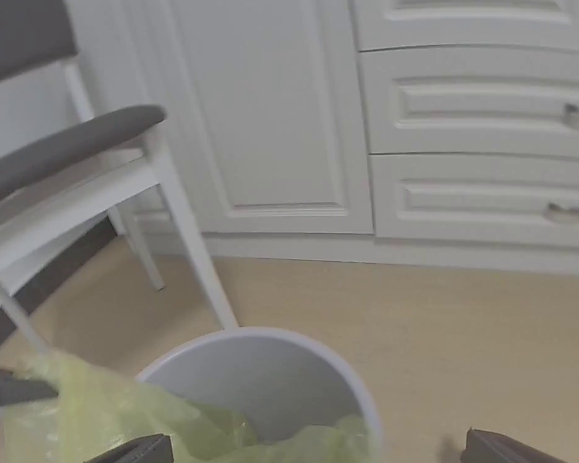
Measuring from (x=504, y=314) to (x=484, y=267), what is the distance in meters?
0.137

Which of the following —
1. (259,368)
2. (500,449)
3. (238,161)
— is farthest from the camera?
(238,161)

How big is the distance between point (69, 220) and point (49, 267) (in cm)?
82.8

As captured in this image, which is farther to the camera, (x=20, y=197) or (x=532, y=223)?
(x=532, y=223)

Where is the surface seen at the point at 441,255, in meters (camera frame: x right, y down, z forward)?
(0.330, 0.047, 0.652)

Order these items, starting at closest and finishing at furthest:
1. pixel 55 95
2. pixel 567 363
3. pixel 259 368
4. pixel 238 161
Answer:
pixel 259 368 → pixel 567 363 → pixel 238 161 → pixel 55 95

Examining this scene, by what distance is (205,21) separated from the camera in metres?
0.558

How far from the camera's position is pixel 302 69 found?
0.553 metres

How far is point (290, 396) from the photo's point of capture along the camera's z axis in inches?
11.30

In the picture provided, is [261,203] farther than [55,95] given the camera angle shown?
No

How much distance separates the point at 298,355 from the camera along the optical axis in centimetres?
26.5

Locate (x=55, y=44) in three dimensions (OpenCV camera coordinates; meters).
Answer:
(-0.457, -0.377, 0.512)

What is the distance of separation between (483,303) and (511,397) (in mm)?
210

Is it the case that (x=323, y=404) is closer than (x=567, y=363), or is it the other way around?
(x=323, y=404)

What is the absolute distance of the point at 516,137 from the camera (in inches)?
18.49

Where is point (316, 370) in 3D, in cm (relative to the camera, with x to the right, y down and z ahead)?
(2.2, 11.7, 25.5)

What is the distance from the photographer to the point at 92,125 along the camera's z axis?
32.4 centimetres

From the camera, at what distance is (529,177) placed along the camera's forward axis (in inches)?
19.32

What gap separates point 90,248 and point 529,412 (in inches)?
52.53

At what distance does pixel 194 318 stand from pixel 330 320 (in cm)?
30.8

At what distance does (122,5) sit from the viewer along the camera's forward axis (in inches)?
22.91

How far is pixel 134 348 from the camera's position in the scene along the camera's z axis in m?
0.642

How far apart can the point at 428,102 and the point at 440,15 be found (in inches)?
5.66
